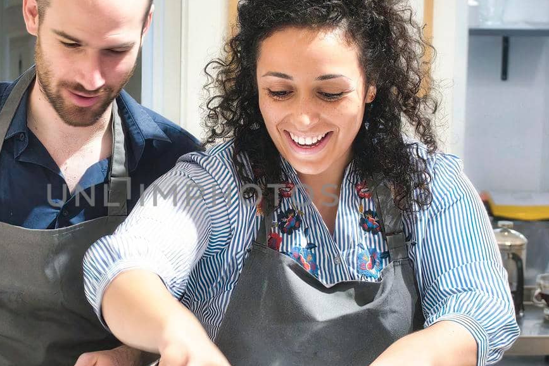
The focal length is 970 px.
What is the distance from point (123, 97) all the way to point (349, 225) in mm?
486

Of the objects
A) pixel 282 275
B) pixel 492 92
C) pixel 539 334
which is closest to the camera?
pixel 282 275

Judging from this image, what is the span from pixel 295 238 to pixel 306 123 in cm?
20

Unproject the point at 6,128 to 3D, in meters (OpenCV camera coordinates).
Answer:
(-0.46, -0.09, 1.64)

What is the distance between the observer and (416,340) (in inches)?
52.5

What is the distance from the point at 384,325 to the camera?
148 cm

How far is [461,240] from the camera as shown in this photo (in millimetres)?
1518

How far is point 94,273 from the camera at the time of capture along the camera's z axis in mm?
1385

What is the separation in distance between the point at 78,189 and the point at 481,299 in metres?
0.69

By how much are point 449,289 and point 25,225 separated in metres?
0.71

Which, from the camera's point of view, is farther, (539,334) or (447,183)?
(539,334)

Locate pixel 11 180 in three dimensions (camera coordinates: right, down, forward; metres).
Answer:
(-0.45, 0.00, 1.65)

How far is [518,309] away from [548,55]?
70.1 inches

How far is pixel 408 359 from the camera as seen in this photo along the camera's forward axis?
1.27 meters

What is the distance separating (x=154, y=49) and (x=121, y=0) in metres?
1.42

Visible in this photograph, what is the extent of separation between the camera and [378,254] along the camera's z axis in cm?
155

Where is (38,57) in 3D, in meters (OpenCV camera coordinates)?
(-0.40, -0.21, 1.64)

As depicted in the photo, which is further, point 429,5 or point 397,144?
point 429,5

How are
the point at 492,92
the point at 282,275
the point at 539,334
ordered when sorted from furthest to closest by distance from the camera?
the point at 492,92, the point at 539,334, the point at 282,275

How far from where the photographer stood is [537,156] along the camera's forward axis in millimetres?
4446

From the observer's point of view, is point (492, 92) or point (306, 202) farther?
point (492, 92)

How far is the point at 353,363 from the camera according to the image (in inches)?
57.9

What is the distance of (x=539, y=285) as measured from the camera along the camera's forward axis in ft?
9.79
